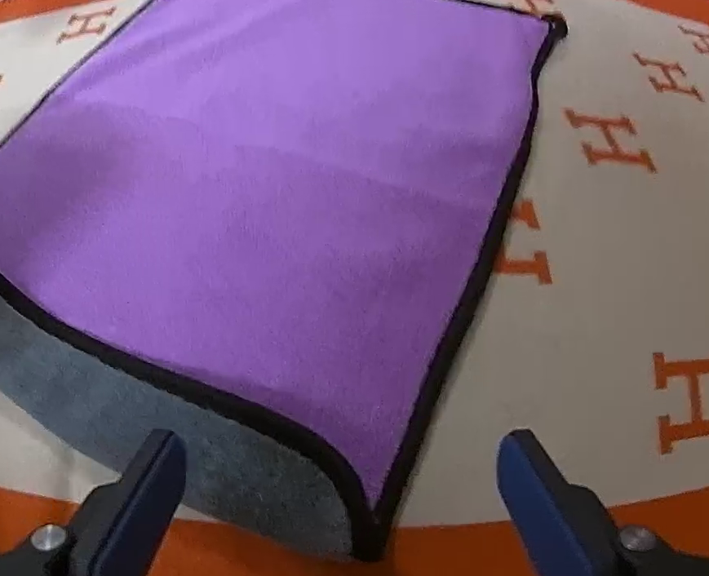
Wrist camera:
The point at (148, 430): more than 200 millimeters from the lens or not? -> no
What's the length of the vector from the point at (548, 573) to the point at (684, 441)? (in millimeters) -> 138 millimeters
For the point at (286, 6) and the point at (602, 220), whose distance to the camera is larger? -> the point at (286, 6)
